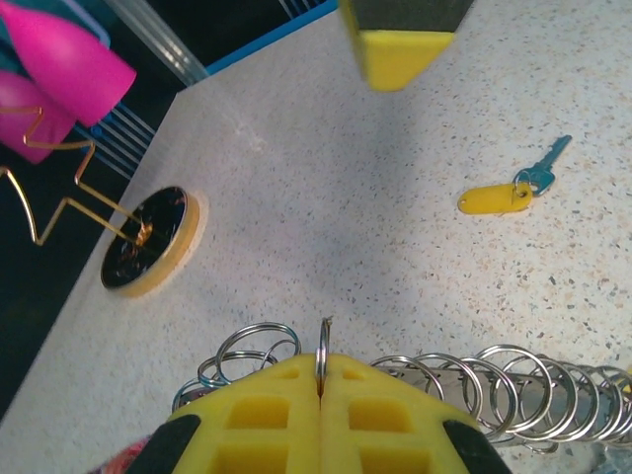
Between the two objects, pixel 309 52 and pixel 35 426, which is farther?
pixel 309 52

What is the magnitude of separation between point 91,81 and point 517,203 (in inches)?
16.47

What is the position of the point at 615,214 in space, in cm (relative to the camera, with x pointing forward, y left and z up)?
(22.1, -17.4, 1.3)

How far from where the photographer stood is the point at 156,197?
0.52 metres

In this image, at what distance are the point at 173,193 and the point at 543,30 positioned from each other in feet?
1.43

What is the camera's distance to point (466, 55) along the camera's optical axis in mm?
363

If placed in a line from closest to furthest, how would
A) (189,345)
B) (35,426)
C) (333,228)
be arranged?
1. (333,228)
2. (189,345)
3. (35,426)

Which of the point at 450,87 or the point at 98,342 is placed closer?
the point at 450,87

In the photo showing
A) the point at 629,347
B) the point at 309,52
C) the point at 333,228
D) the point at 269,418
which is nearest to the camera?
the point at 269,418

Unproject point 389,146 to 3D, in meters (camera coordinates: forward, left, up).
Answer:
(0.356, -0.068, 0.083)

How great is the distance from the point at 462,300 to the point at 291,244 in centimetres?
16.6

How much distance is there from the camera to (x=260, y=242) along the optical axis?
38.4 centimetres

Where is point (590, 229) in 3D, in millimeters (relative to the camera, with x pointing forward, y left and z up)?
(225, -162, 4)

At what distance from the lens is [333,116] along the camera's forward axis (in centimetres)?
43.1

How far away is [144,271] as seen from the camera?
1.427 feet

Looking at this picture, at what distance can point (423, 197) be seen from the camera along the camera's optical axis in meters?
0.30

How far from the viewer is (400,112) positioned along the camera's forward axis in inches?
14.69

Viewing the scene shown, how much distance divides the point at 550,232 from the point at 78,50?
0.45m

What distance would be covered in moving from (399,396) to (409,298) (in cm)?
20.0

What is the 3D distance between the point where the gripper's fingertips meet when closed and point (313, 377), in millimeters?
16

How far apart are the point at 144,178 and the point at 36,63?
0.27m

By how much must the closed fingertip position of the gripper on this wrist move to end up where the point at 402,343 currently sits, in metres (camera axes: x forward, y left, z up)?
(0.158, -0.055, -0.036)

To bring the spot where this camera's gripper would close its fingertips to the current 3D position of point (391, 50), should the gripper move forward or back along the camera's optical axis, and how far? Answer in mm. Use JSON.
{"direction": "forward", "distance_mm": 46}

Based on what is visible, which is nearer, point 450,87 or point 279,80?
point 450,87

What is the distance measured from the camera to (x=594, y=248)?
0.714ft

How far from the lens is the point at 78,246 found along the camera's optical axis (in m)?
0.58

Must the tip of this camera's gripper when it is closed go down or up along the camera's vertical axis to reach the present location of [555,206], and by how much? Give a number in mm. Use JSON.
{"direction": "up", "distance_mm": 53}
